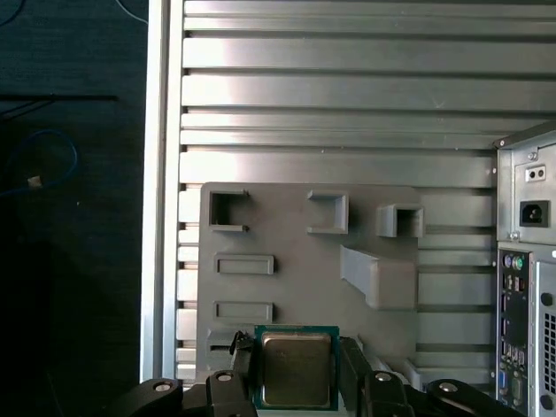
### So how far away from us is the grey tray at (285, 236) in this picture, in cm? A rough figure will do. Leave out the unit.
35

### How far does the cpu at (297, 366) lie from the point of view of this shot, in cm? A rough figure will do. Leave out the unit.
14

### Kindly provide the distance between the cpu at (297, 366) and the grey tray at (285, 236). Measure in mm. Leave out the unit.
208

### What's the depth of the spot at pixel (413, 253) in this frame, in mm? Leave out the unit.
349

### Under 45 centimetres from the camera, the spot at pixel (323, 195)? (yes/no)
Yes.

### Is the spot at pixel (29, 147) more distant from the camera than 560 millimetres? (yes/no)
Yes.

